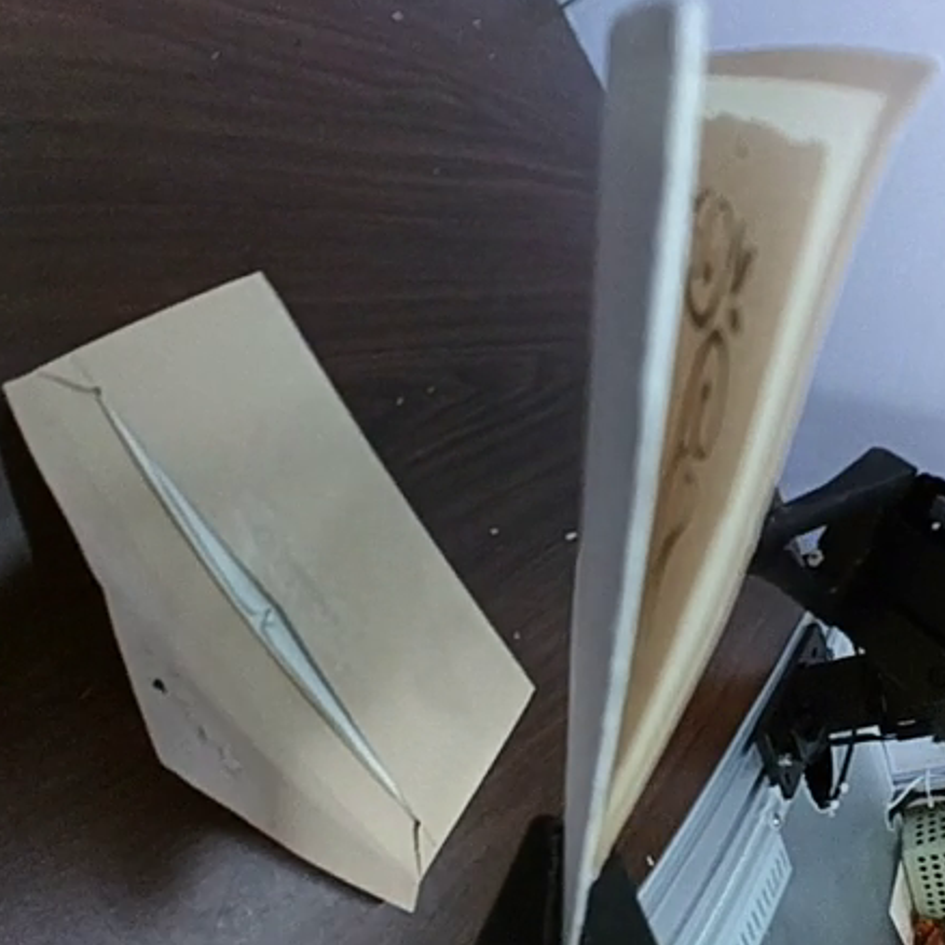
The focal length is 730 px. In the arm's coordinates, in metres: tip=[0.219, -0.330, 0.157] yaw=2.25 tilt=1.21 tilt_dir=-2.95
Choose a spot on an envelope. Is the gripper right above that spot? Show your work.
Envelope: pixel (322, 680)
Going straight down, the gripper lands at: (162, 820)
Offset right in the image ≈ 0.051 m
Offset up in the image ≈ 0.058 m
Image right, in the arm's axes = (cos(yaw), sin(yaw)) = (cos(2.25), sin(2.25)) = (-0.628, 0.778)
Image up, in the arm's axes = (-sin(yaw), cos(yaw)) = (-0.778, -0.628)
Move = offset right × image right + offset up × image up = 0.051 × (-0.628, 0.778) + 0.058 × (-0.778, -0.628) = (-0.077, 0.003) m
Goal = tip + move = (0.219, -0.330) + (-0.077, 0.003) = (0.142, -0.327) m
Distance to move = √((-0.077)² + 0.003²) = 0.077 m
Lined up (within 0.02 m)? 0.077 ≥ 0.02, so no
